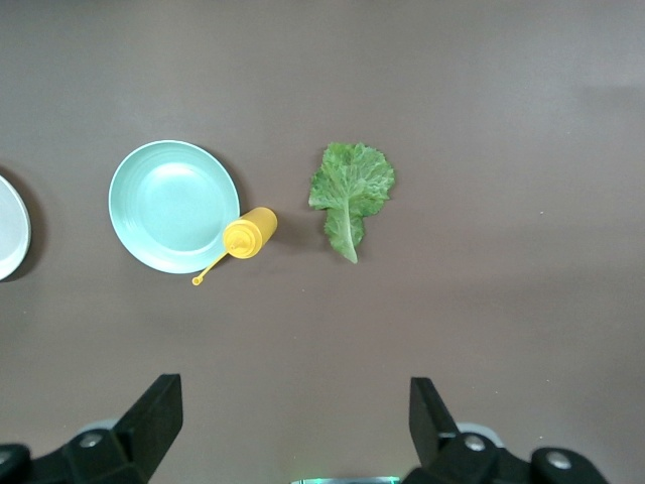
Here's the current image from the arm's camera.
**In the camera view, does sliding the yellow squeeze bottle at 250,235 toward the lettuce leaf mean moving it right or left?**
Right

**If this image were spun half a turn, would the gripper appear left of the lettuce leaf?**
No

